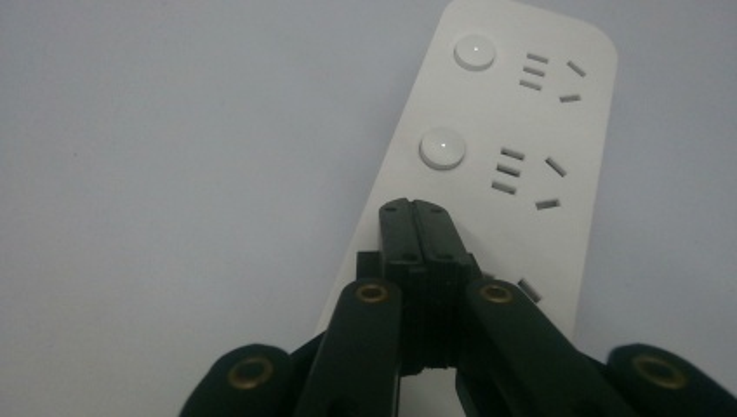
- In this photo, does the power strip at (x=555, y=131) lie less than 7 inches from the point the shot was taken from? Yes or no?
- Yes
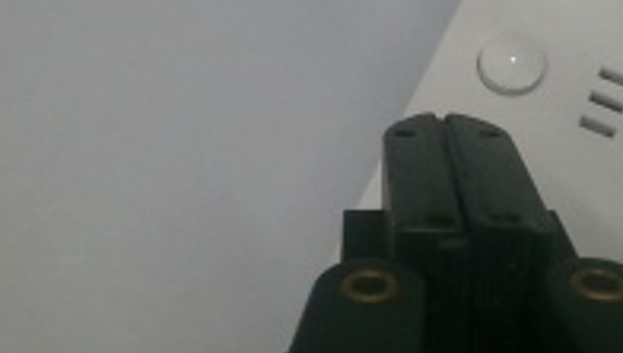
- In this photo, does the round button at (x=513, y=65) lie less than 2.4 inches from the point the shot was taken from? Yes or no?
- No
